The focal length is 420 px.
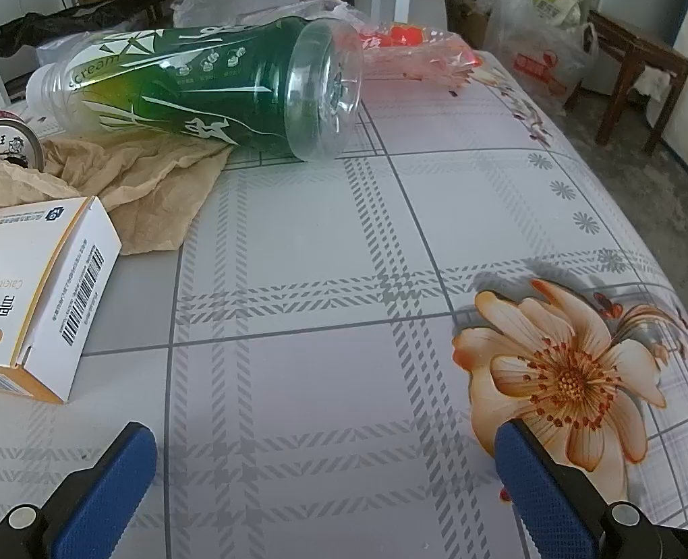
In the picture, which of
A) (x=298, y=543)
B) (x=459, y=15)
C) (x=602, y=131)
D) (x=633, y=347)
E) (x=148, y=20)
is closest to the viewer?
(x=298, y=543)

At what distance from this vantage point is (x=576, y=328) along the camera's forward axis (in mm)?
140

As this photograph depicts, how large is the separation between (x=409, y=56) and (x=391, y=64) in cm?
1.5

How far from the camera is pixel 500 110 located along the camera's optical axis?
242 millimetres

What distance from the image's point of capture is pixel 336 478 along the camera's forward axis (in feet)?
0.351

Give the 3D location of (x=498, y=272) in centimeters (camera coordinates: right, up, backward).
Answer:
(6.1, 0.4, -15.7)

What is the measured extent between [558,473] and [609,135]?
1.515m

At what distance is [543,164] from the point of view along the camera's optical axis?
0.676 ft

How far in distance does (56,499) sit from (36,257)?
8.7 cm

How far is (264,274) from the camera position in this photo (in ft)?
0.502

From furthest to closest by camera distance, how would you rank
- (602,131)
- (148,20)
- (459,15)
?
1. (459,15)
2. (602,131)
3. (148,20)

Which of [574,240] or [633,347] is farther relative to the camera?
[574,240]

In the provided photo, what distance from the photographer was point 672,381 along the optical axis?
0.123 meters

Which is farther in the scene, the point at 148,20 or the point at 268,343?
the point at 148,20

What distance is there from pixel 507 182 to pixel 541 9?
1.723m

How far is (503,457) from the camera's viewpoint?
101 millimetres

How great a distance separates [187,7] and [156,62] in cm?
110.3

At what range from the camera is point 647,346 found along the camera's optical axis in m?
0.134

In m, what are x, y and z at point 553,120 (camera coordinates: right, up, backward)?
(0.728, 0.566, -1.241)

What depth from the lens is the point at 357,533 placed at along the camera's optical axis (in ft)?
0.317

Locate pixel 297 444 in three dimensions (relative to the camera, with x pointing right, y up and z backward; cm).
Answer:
(-1.3, -4.8, -11.3)

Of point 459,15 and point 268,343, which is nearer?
point 268,343

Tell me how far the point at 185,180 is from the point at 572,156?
219mm
